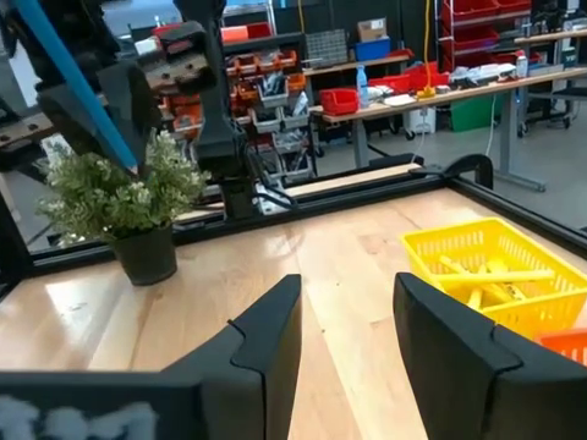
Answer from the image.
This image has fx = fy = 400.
The camera depth at the potted plant at pixel (125, 194) is 46 cm.
The spot at (420, 265) lies at a distance from the potted plant at pixel (125, 194) of about 33 cm.
Relative to the camera, the spot at (219, 139) sits at a depth of 60 cm.
